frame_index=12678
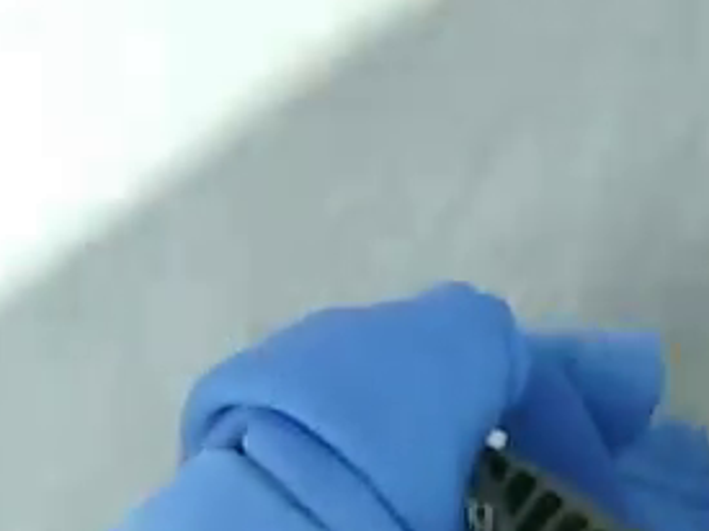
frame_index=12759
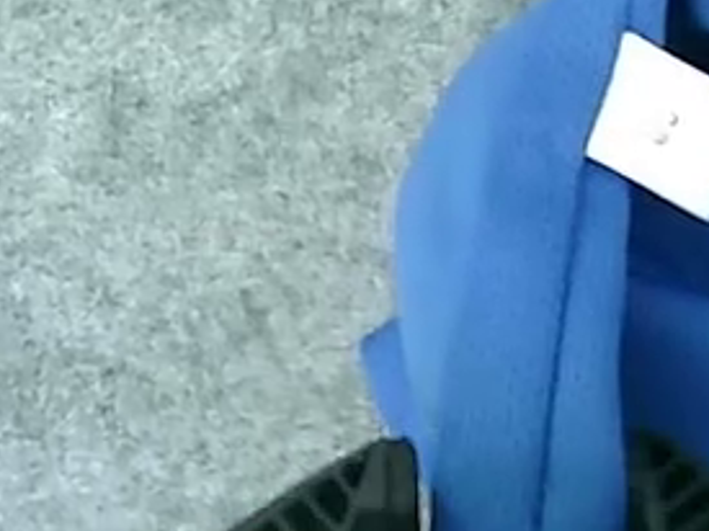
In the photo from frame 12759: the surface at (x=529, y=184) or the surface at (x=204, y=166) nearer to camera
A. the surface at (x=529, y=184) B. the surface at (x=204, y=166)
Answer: A.
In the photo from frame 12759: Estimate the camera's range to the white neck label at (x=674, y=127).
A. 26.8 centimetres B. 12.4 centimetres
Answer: B.
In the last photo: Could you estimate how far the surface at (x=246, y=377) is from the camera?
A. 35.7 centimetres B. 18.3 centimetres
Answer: B.
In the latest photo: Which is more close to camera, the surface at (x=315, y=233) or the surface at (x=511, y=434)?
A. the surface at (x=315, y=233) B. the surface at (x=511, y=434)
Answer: B.
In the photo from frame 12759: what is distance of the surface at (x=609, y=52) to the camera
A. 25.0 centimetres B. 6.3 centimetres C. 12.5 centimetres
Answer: C.
